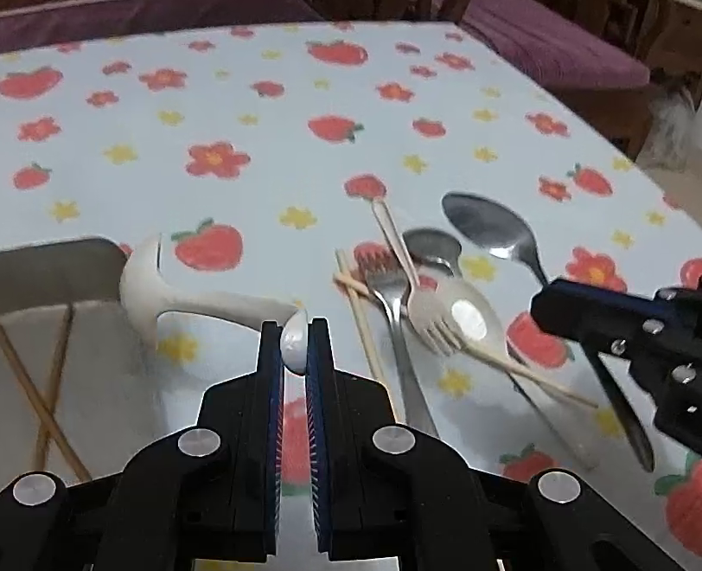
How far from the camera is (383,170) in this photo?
461 mm

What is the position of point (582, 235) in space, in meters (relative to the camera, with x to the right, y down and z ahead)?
(0.205, -0.038, 0.438)

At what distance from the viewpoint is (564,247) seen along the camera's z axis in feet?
1.386

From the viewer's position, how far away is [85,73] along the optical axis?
516 millimetres

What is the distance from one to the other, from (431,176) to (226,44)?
13.41 inches

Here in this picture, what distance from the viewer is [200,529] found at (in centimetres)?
7.0

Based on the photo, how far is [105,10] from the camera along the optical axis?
0.922 meters

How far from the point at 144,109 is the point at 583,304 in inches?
17.80

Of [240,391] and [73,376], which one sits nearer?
[240,391]

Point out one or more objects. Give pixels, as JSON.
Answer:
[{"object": "beige ladle spoon", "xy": [201, 295]}]

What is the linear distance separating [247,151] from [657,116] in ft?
5.256

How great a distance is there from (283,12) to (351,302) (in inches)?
34.76

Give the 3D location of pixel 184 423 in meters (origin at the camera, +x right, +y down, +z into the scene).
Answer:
(-0.087, 0.077, 0.271)

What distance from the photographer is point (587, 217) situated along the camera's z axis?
1.505 feet

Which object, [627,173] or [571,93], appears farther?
[571,93]

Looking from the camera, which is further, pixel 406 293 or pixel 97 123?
pixel 97 123

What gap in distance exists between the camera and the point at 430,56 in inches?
26.20

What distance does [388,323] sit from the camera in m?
0.342
